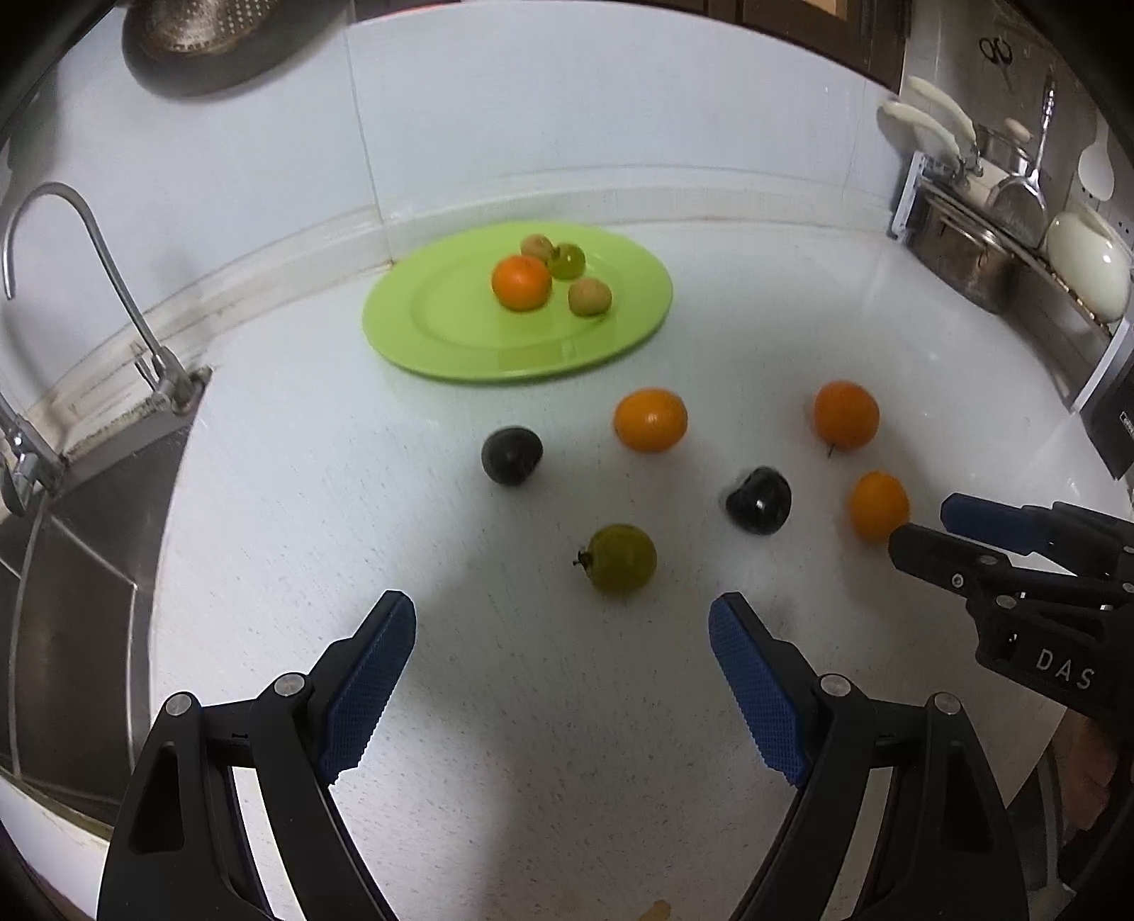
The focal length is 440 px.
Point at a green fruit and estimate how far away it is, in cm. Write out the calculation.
Pixel: (620, 557)
Opposite edges: (591, 582), (648, 536)
Size in the image = √((648 − 591)² + (582 − 536)²) = 73 px
Actual size ≈ 2.8 cm
Distance = focal length × actual size / size in the image = 440 × 2.8 / 73 = 16.9 cm
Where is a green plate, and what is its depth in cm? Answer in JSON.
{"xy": [434, 318], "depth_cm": 28.3}
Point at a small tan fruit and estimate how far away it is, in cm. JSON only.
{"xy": [588, 299], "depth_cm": 26.4}
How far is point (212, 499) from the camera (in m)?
0.206
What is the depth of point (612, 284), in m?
0.298
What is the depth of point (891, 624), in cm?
15.6
